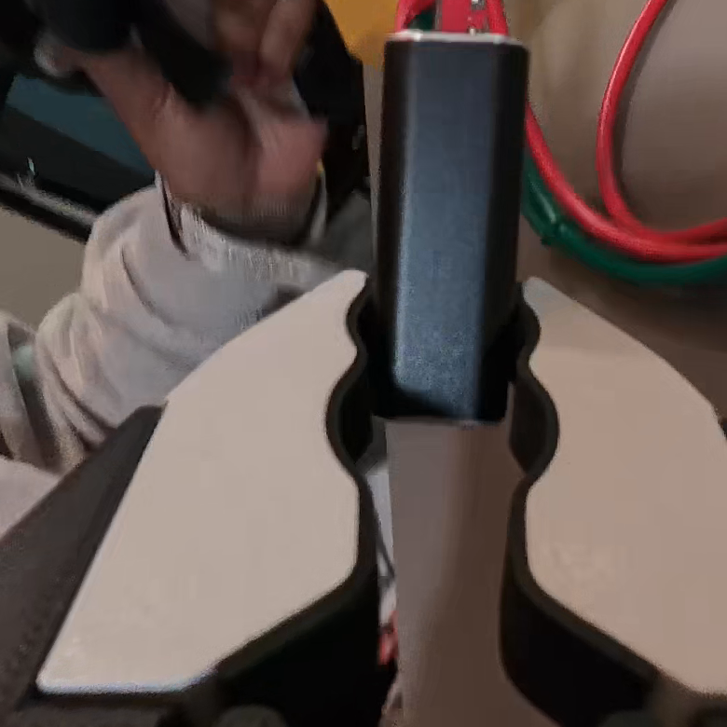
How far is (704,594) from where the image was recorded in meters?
0.070

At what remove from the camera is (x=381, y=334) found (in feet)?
0.378

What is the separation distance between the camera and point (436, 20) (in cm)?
11.0

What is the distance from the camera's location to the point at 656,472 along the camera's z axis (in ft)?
0.276
